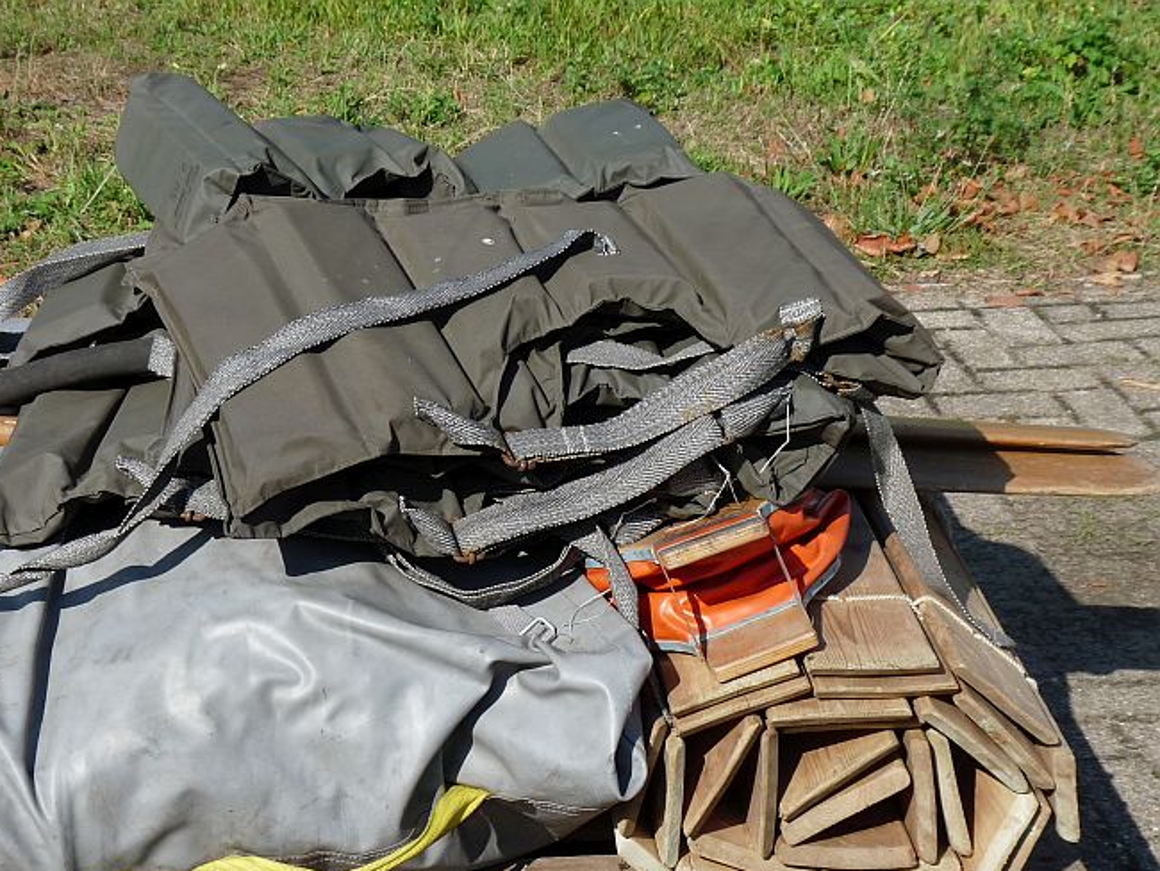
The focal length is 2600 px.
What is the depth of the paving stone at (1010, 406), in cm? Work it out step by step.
Edges: (934, 404), (1065, 408)
Actual span: about 20.8 cm
Span in the image = sqrt((1065 - 934)^2 + (408 - 404)^2) = 131 px
Depth = focal length * actual span / span in the image = 2600 * 20.8 / 131 = 412.8 cm
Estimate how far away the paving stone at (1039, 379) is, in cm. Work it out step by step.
Edges: (978, 382), (1097, 378)
Actual span: about 19.4 cm
Span in the image = sqrt((1097 - 978)^2 + (382 - 378)^2) = 119 px
Depth = focal length * actual span / span in the image = 2600 * 19.4 / 119 = 423.9 cm
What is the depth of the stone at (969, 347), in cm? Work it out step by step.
Edges: (934, 336), (1014, 366)
Actual span: about 14.3 cm
Span in the image = sqrt((1014 - 934)^2 + (366 - 336)^2) = 85 px
Depth = focal length * actual span / span in the image = 2600 * 14.3 / 85 = 437.4 cm
